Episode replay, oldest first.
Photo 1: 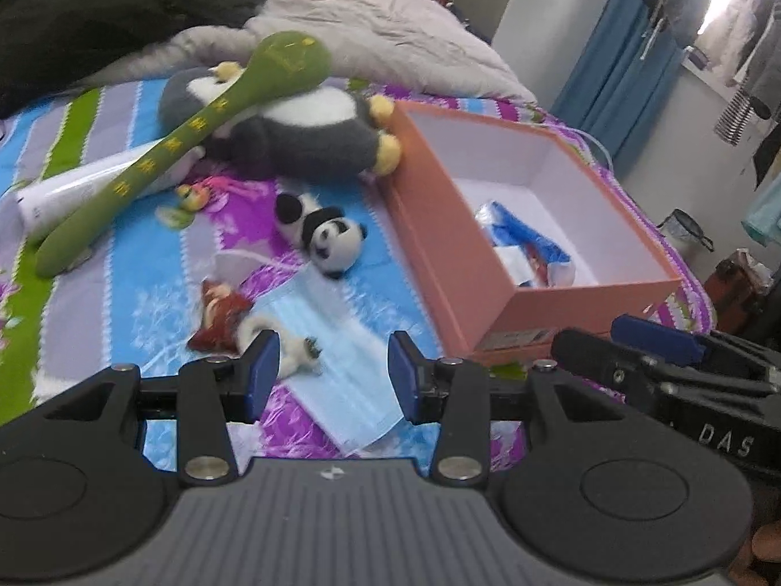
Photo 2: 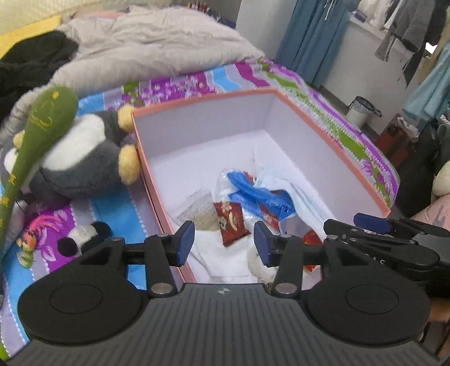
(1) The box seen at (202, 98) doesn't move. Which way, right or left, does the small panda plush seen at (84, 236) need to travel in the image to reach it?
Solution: right
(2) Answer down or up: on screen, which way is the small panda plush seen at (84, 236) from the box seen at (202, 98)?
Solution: down
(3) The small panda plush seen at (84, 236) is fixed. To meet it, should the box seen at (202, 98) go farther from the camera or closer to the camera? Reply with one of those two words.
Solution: closer
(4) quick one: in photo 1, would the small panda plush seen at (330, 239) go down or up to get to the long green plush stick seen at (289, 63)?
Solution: up
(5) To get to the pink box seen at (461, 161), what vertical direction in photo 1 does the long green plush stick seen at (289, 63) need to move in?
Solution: down
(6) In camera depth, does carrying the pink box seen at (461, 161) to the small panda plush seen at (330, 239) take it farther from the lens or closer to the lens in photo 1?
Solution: closer
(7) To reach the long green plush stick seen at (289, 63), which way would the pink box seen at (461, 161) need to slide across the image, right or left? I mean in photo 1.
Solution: left
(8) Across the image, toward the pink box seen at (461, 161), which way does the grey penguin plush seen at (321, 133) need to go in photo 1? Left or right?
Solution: right
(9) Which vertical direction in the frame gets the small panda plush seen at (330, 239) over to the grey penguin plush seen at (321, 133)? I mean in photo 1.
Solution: up
